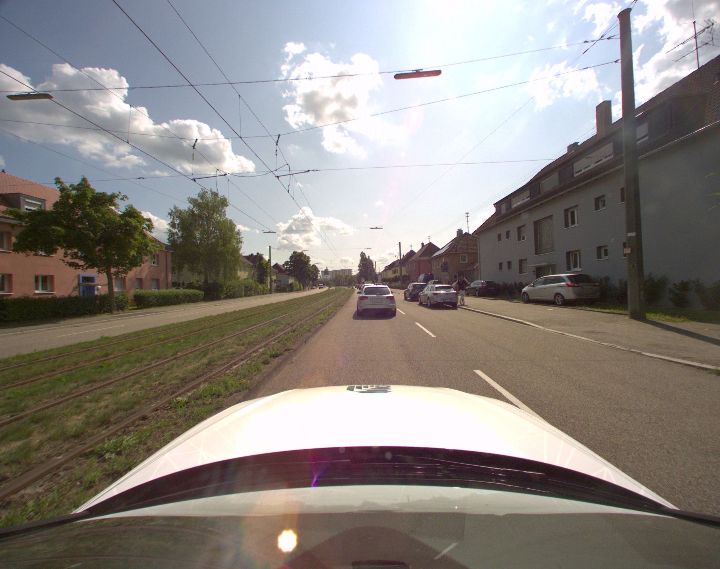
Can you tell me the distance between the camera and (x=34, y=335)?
38.7 ft

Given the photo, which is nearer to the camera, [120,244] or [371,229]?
[120,244]

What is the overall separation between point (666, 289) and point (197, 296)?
129 ft

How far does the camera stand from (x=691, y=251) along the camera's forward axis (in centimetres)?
1097

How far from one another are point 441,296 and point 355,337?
9.61 m

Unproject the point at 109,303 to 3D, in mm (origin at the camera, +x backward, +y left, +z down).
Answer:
(-19654, 18685, 1508)

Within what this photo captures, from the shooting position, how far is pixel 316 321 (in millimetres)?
9727

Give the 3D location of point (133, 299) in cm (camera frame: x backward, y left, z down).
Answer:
(-2416, 2075, 150)

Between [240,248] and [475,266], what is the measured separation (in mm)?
33389

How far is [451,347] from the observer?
641 centimetres

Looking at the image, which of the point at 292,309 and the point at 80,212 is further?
the point at 80,212

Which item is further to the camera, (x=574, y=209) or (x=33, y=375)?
(x=574, y=209)

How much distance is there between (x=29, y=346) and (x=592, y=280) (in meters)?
22.8

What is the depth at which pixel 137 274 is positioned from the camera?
28.7 meters

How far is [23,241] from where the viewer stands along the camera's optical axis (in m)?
15.7

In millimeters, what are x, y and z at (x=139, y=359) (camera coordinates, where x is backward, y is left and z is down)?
(-5556, 4658, 1556)

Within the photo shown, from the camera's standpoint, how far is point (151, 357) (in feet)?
18.4

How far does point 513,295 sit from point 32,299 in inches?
1331

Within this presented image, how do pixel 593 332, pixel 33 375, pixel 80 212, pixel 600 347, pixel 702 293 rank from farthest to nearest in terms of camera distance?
pixel 80 212 → pixel 702 293 → pixel 593 332 → pixel 600 347 → pixel 33 375

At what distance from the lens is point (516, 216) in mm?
22947

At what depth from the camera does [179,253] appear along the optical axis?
35.8 meters

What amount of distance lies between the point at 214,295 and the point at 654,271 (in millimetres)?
41570

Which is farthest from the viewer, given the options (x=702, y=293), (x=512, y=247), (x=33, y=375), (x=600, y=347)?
(x=512, y=247)
